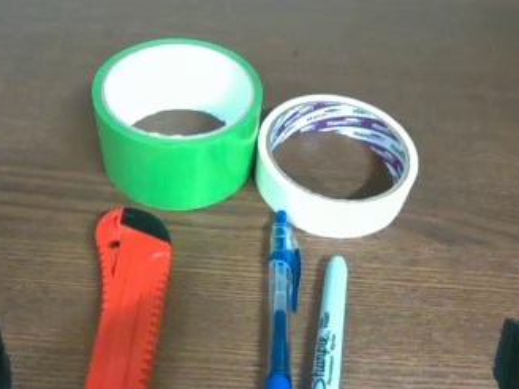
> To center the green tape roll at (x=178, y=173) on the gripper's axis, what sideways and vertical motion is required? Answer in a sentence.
It's 1.6 inches to the left and 1.7 inches down in the gripper's frame.
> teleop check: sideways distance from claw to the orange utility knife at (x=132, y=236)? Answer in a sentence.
The lateral offset of the orange utility knife at (x=132, y=236) from the gripper fingertips is 2.4 inches to the left.
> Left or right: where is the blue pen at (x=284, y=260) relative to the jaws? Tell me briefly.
The blue pen at (x=284, y=260) lies to the gripper's right.
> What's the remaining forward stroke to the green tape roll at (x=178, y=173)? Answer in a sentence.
The approach-axis offset between the TCP and the green tape roll at (x=178, y=173) is 6.2 inches.
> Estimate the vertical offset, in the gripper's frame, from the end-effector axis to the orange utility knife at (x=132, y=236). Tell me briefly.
Shift 2.6 inches down.
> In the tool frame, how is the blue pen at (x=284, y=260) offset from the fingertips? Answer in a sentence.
Shift 0.5 inches to the right, 3.2 inches down and 5.5 inches forward.
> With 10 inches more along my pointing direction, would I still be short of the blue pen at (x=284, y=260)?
no
